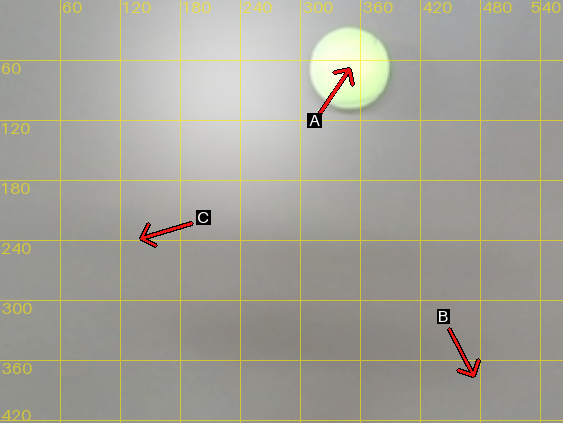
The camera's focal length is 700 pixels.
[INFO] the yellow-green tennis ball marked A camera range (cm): 55.9
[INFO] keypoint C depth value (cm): 65.9
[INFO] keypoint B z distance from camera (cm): 65.4
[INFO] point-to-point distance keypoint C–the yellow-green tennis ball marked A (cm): 25.1
